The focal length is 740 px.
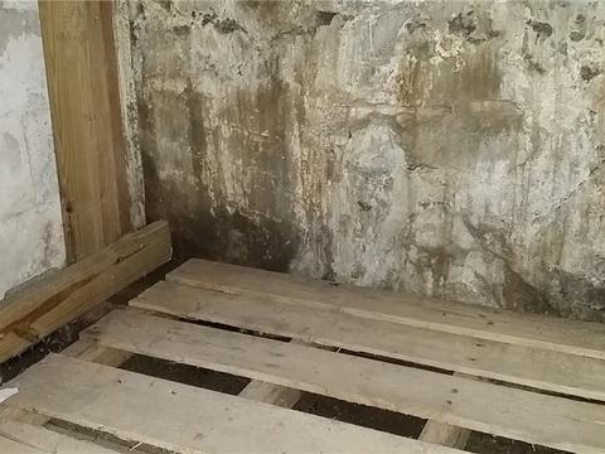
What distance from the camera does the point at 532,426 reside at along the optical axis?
1.53m

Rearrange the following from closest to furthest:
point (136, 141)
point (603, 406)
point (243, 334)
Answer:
point (603, 406), point (243, 334), point (136, 141)

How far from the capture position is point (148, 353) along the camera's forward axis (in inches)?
72.8

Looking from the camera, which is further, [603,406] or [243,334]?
[243,334]

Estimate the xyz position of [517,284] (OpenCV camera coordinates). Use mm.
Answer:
(584, 156, 2023)

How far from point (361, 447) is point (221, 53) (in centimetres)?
121

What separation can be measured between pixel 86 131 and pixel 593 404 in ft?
4.95

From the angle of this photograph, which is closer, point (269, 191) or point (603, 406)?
point (603, 406)

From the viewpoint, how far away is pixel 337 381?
170 cm

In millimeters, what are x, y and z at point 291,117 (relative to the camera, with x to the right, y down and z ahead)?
(-31, -314, 2119)

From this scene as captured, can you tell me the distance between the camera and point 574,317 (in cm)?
199

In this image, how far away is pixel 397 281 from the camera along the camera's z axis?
2.15m

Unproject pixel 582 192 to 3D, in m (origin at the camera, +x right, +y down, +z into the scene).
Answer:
(0.70, -0.09, 1.87)

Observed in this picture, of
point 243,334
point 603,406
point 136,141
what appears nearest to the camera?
point 603,406

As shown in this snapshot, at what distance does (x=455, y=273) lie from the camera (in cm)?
207

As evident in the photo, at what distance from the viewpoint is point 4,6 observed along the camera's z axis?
1.80 meters

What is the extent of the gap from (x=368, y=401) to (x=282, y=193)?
78 centimetres

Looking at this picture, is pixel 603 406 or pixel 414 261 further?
pixel 414 261

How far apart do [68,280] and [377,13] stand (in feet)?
3.60

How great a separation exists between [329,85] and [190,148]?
500 mm

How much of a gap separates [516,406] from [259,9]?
124cm

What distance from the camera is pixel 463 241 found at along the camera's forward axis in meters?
2.03

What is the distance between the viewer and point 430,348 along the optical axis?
6.02 feet
